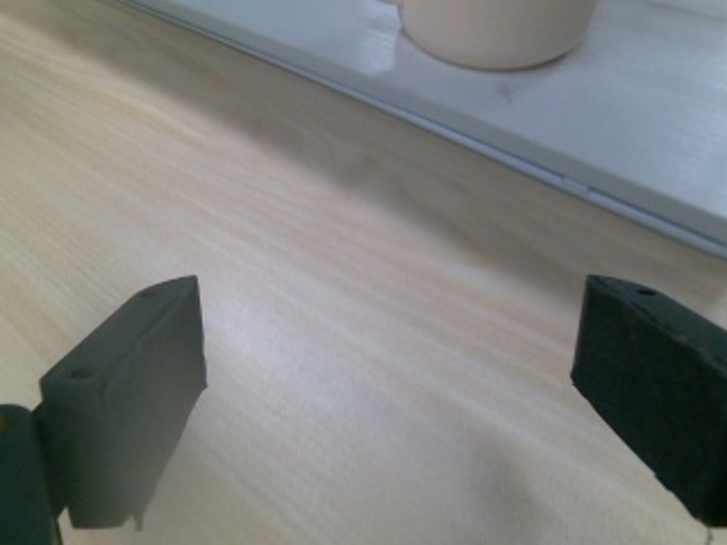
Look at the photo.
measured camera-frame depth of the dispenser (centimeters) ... No dispenser in view
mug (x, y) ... [496, 26]
